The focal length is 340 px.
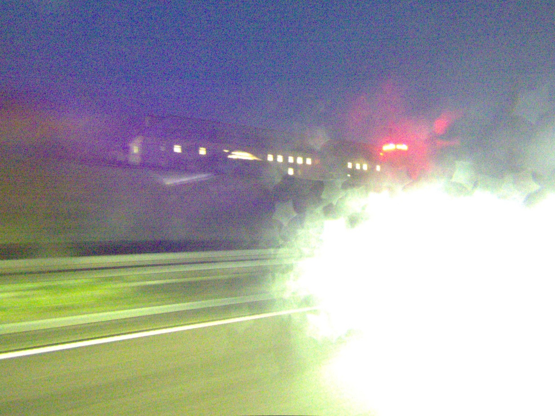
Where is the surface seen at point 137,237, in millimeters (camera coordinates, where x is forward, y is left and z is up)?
(6169, 2520, -511)

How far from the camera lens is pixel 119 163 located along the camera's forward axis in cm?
598

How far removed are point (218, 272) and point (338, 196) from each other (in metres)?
3.50

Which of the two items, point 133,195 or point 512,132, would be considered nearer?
point 133,195

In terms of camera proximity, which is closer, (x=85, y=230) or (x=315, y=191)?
(x=85, y=230)

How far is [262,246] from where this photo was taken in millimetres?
6222

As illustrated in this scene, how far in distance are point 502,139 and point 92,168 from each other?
70.3 feet

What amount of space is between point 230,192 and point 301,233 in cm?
198

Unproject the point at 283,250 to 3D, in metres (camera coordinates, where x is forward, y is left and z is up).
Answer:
(6.46, -0.12, -0.77)

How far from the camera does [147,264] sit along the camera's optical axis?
527cm

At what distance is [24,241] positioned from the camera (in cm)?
534

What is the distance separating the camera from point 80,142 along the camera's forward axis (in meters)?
5.72

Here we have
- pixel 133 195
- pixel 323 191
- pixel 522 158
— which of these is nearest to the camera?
pixel 133 195

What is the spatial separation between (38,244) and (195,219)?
253 cm

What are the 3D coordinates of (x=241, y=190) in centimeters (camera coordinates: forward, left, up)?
(713, 76, 34)

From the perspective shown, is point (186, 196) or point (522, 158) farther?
point (522, 158)

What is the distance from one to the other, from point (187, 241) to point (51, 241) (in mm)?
2187

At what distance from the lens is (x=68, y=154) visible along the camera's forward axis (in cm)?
566

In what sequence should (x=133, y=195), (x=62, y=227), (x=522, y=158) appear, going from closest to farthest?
(x=62, y=227) < (x=133, y=195) < (x=522, y=158)

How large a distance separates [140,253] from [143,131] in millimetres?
79685

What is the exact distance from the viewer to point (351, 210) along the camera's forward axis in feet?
28.6

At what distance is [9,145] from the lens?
5.39 meters

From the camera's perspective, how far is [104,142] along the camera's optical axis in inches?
237
